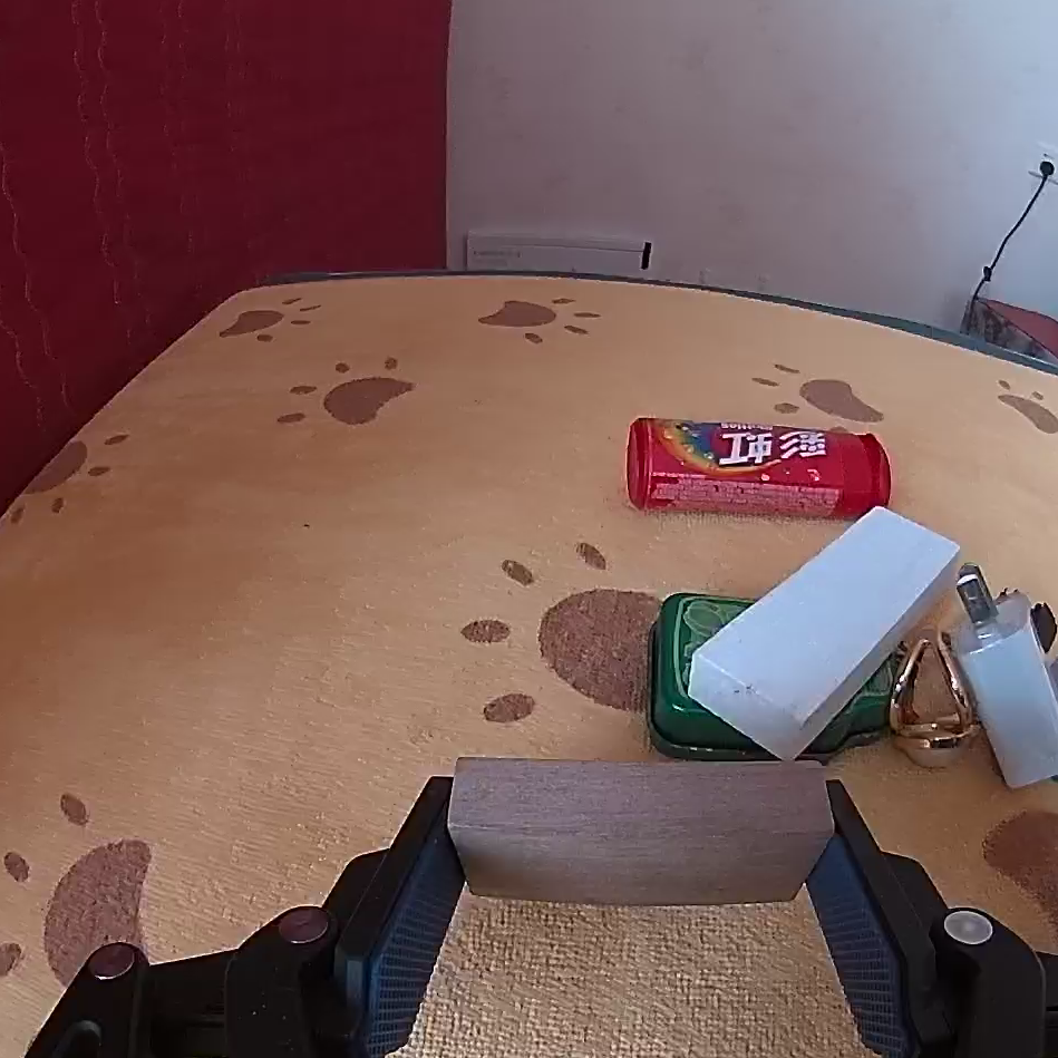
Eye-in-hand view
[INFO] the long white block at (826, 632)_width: 3 cm
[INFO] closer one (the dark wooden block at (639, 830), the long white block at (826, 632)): the dark wooden block
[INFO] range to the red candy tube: 22 cm
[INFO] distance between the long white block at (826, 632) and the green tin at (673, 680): 4 cm
